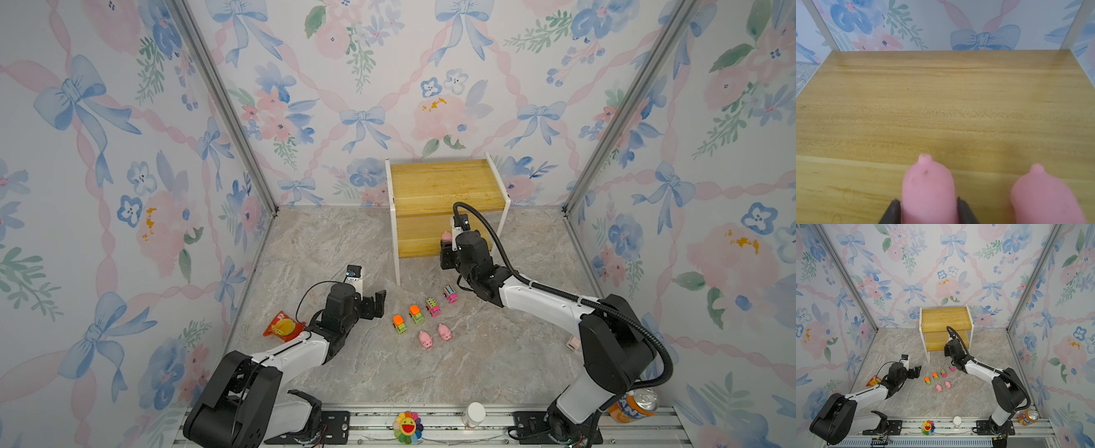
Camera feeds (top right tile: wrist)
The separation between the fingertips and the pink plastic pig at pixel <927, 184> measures 2 centimetres.
